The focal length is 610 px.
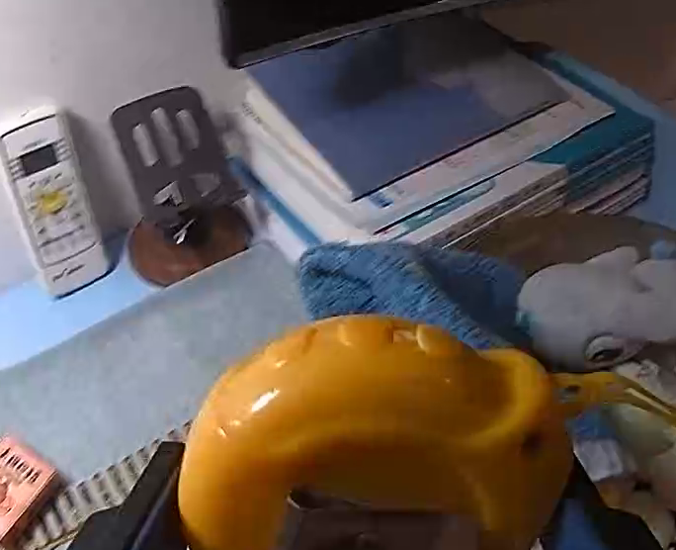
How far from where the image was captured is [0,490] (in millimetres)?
283

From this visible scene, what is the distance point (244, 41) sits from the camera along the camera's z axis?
0.993ft

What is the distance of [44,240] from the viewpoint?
1.257 ft

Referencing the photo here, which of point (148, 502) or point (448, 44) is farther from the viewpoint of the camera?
point (448, 44)

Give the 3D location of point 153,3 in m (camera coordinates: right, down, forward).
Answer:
(-0.123, -0.179, 0.361)

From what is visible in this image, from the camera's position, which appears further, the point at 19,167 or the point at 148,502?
the point at 19,167

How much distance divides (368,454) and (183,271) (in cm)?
35.2

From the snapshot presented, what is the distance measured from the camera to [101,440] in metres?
0.334

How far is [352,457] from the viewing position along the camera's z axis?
0.088 m

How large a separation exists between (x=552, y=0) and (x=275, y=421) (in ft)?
2.136

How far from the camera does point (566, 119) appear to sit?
17.31 inches

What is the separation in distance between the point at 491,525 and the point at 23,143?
1.195 feet

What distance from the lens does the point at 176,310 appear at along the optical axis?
397mm

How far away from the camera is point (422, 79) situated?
43.8 cm

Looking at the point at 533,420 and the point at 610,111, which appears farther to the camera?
the point at 610,111

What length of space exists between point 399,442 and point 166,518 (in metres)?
0.042

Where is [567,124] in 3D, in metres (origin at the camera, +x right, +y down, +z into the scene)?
(0.176, -0.117, 0.436)
